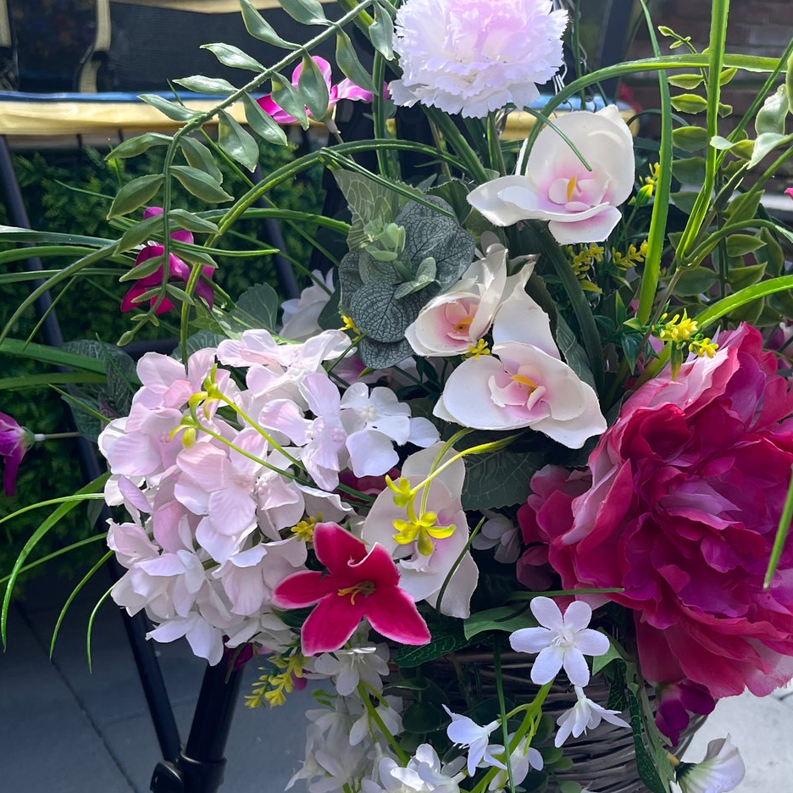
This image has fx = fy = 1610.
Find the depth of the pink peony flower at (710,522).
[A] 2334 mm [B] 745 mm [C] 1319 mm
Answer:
[B]
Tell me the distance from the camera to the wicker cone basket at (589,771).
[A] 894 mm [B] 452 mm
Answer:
[A]
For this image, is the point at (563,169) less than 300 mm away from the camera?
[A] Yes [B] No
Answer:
[B]
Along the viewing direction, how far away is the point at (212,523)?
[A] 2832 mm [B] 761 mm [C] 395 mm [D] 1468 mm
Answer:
[B]
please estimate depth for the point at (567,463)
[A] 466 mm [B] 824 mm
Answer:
[B]
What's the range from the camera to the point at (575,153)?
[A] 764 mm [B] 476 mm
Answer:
[A]
